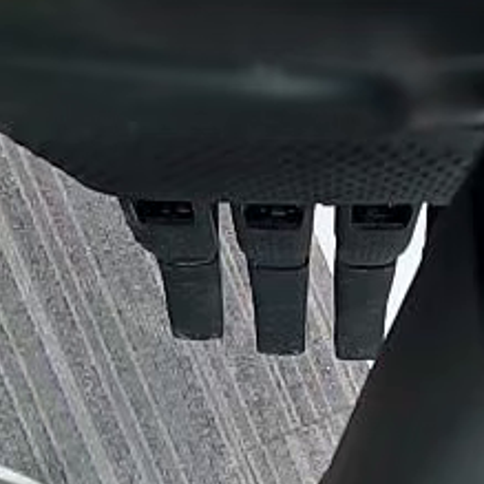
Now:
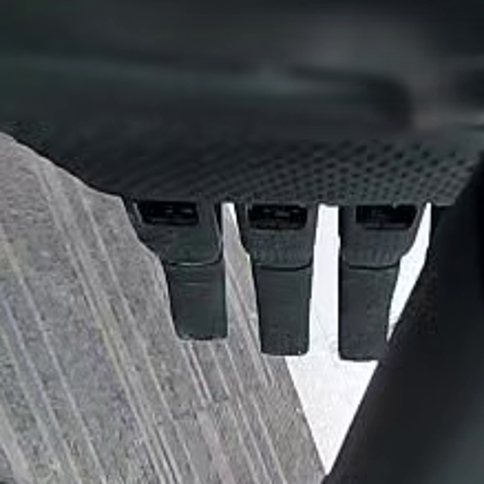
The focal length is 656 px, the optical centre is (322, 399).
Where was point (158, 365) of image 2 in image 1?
[245, 391]
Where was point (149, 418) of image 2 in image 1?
[238, 444]
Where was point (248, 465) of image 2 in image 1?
out of view
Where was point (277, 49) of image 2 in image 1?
on the gripper
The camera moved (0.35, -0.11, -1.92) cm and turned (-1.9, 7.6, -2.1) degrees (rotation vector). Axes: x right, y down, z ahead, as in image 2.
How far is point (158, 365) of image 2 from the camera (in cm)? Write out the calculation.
In image 1: (245, 391)
Lens distortion: small
Corrected for the turn = (245, 391) rotated by (1.9, -7.6, 2.1) degrees = (155, 364)
Parallax in x = 155 - 158 = -3 px, too small to triangulate
Depth by eye ≈ 64.6 cm
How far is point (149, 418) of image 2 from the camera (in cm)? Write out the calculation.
In image 1: (238, 444)
Lens distortion: small
Corrected for the turn = (238, 444) rotated by (1.9, -7.6, 2.1) degrees = (146, 418)
Parallax in x = 146 - 149 = -3 px, too small to triangulate
Depth by eye ≈ 63.7 cm
